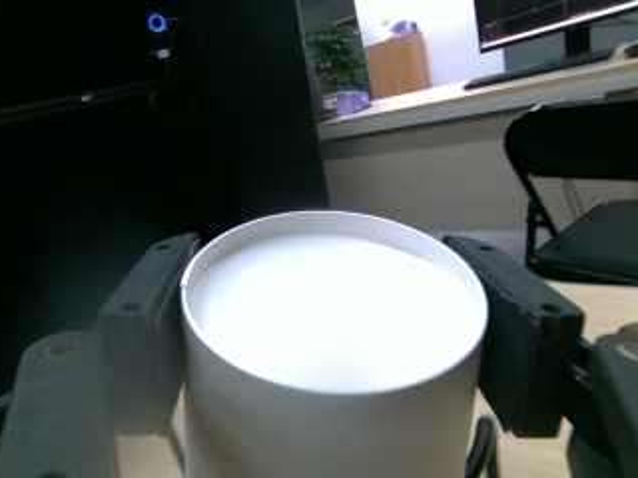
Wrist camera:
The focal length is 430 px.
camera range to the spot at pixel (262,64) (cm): 142
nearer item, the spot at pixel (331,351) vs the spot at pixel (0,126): spot at pixel (331,351)
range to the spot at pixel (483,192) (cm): 159
